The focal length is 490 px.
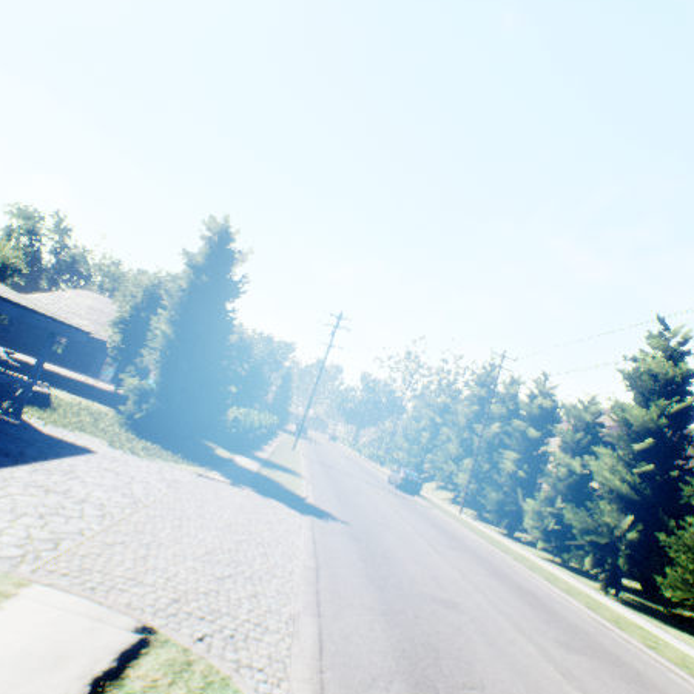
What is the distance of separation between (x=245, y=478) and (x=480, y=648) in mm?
10232

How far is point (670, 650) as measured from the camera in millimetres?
13630

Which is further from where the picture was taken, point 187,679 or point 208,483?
point 208,483

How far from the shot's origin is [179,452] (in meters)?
18.0

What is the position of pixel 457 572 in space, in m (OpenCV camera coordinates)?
(3.09, 6.34, 14.30)

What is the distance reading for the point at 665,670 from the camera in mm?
11789

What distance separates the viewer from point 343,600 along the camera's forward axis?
8.43 m

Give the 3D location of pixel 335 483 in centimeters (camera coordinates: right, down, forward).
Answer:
(-65, 730, 2695)

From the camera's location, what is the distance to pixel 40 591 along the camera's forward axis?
516 centimetres

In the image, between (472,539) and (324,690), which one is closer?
(324,690)

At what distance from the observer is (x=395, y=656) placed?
22.8ft

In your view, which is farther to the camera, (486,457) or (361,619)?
(486,457)

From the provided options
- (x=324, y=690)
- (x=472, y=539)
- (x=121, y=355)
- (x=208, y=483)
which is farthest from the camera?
(x=121, y=355)

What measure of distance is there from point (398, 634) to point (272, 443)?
32286 millimetres

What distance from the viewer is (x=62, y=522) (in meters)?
7.51

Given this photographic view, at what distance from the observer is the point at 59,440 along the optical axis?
13.1 m

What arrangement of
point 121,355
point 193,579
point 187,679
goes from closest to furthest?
point 187,679 → point 193,579 → point 121,355

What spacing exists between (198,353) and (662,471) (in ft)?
65.7

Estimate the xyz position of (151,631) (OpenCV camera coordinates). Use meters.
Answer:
(-1.99, 2.88, 5.14)

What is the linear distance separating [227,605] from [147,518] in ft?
10.7

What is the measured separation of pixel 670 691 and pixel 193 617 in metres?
9.85

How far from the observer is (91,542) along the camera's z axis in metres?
7.13

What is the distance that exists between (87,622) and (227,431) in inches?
845
